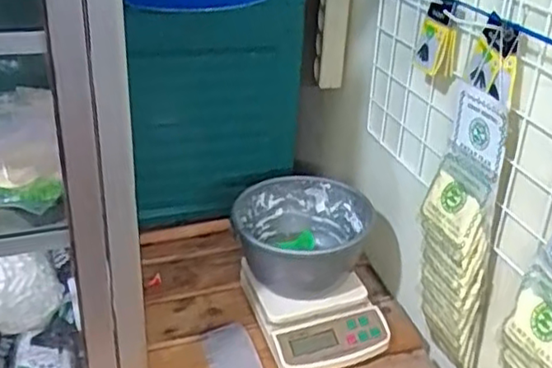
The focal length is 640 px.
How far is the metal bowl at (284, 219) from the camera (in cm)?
94.2
